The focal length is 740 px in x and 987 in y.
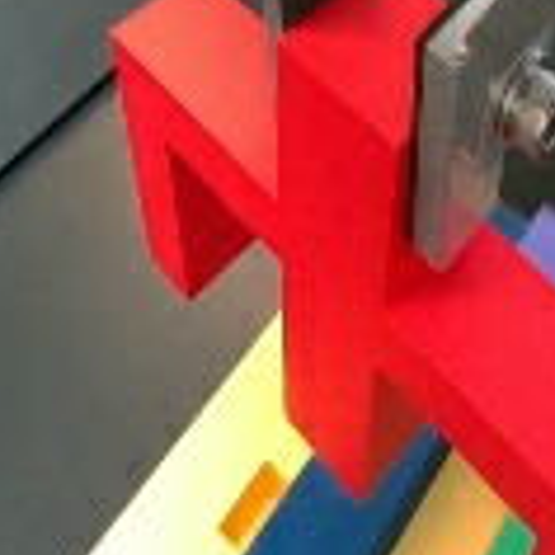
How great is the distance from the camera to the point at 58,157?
0.50 meters

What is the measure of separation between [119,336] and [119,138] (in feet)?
0.41

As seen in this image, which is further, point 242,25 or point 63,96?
point 63,96

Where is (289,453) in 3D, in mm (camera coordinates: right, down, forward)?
(6, 59, 324)

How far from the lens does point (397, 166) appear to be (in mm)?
125

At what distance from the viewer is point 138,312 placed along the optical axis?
17.14 inches

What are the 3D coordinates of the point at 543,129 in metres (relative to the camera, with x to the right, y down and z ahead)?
(0.041, -0.017, 0.110)

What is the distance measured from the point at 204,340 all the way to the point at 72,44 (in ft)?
0.67

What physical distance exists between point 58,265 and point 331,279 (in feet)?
1.09

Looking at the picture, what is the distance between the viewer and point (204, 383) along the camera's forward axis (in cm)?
40.8

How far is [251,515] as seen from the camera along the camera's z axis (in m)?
0.33

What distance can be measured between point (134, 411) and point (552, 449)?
0.30m

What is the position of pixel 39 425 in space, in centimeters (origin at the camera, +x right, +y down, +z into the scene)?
(-12.7, 6.0, 40.3)

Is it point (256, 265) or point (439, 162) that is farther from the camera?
point (256, 265)

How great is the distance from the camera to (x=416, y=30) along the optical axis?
137 mm

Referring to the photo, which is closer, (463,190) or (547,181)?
(463,190)

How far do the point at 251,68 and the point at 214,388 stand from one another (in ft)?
0.79

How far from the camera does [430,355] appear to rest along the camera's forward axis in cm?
14.2

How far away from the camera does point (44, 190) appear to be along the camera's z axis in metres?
0.49

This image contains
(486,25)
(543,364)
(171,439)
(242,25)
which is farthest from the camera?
(171,439)

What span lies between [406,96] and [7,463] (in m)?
0.33

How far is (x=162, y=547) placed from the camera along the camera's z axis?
30.8 centimetres

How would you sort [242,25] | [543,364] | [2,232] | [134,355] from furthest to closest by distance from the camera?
[2,232] → [134,355] → [242,25] → [543,364]
